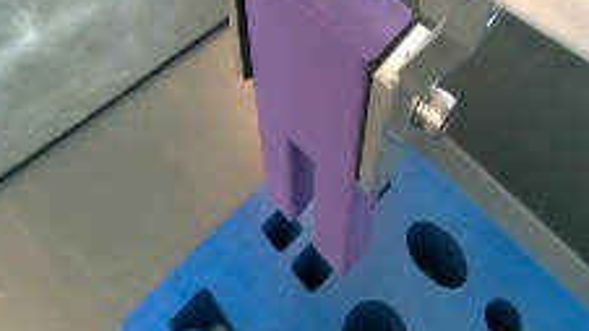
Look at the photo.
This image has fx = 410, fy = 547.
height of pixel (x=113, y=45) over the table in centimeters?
Its height is 2.8 cm.

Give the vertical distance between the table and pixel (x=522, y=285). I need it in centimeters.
It's 4.9 cm up.

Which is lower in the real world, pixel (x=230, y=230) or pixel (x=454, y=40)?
Pixel (x=230, y=230) is lower.

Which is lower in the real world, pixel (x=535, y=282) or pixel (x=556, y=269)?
Pixel (x=556, y=269) is lower.

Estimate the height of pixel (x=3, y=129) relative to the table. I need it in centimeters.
It's 2.5 cm up.

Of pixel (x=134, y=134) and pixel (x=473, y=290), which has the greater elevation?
Pixel (x=473, y=290) is higher.

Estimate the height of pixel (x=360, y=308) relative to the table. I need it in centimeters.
It's 4.2 cm up.

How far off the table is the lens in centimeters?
The camera is at 30.0 cm.

